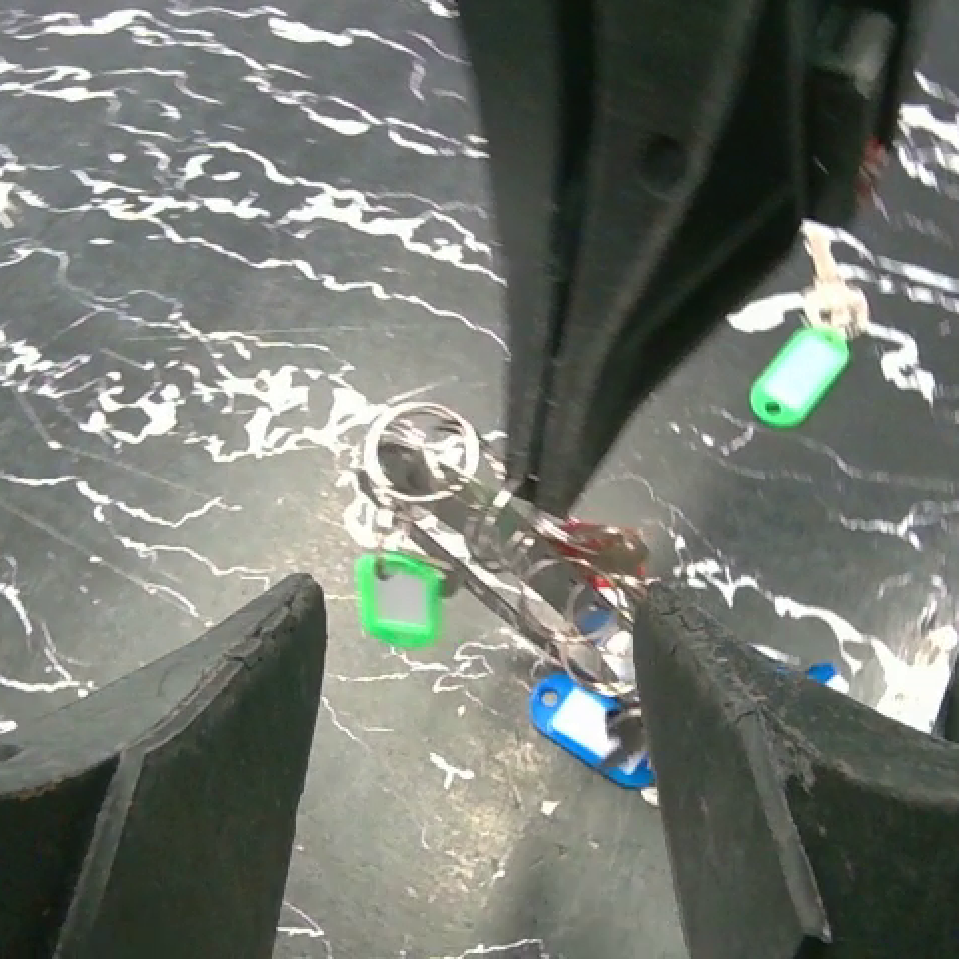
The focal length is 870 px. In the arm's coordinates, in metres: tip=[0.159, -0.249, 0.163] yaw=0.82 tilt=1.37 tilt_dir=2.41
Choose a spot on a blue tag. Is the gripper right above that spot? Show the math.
Blue tag: pixel (566, 710)
Where the gripper would land: (539, 759)
Error right in the image ≈ 0.010 m
Error up in the image ≈ 0.014 m
Image right, in the arm's axes = (cos(yaw), sin(yaw)) = (cos(0.82), sin(0.82)) = (0.682, 0.731)
Image up, in the arm's axes = (-sin(yaw), cos(yaw)) = (-0.731, 0.682)
Move = error right × image right + error up × image up = 0.010 × (0.682, 0.731) + 0.014 × (-0.731, 0.682) = (-0.003, 0.017) m
Target = tip + move = (0.159, -0.249) + (-0.003, 0.017) = (0.156, -0.232) m
Length of the move = √((-0.003)² + 0.017²) = 0.017 m
Lined up (within 0.02 m)? 0.017 < 0.02, so yes
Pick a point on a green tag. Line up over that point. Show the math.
Green tag: pixel (808, 364)
Where the gripper would land: (539, 759)
Error right in the image ≈ 0.109 m
Error up in the image ≈ 0.146 m
Image right, in the arm's axes = (cos(yaw), sin(yaw)) = (cos(0.82), sin(0.82)) = (0.682, 0.731)
Image up, in the arm's axes = (-sin(yaw), cos(yaw)) = (-0.731, 0.682)
Move = error right × image right + error up × image up = 0.109 × (0.682, 0.731) + 0.146 × (-0.731, 0.682) = (-0.032, 0.179) m
Target = tip + move = (0.159, -0.249) + (-0.032, 0.179) = (0.127, -0.070) m
Length of the move = √((-0.032)² + 0.179²) = 0.182 m
Lined up before moving (within 0.02 m)? 0.182 ≥ 0.02, so no
